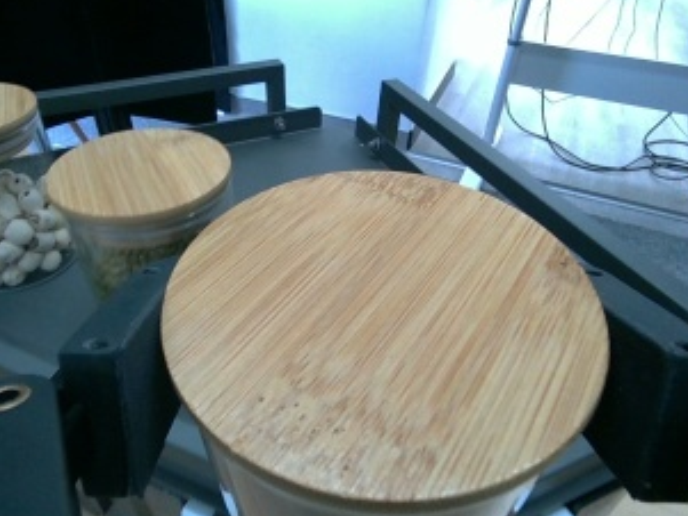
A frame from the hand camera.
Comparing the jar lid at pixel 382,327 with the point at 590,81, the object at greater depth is the point at 590,81.
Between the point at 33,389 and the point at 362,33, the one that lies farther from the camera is the point at 362,33.
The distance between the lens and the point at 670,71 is 1.5 metres.
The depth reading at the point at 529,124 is 2.0 metres.
